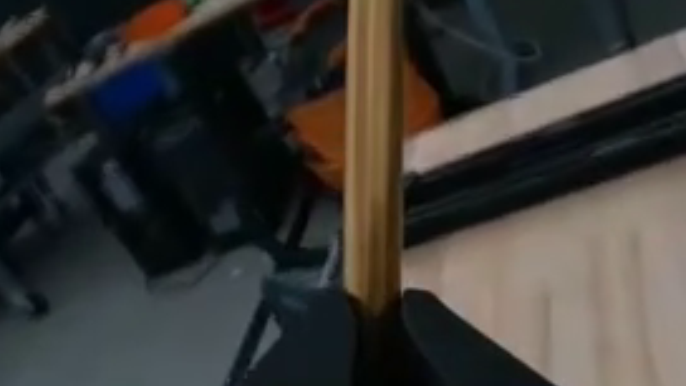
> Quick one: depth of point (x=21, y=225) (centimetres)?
It's about 401 cm away.
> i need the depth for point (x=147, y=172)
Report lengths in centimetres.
Roughly 294 cm from the viewpoint.
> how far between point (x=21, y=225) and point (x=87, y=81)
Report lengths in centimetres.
~137 cm
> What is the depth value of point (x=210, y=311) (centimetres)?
About 264 cm from the camera.
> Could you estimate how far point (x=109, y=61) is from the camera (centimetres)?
About 297 cm.
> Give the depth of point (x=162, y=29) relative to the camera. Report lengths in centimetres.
The depth is 289 cm.
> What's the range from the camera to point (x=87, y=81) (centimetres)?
Estimated at 296 cm.
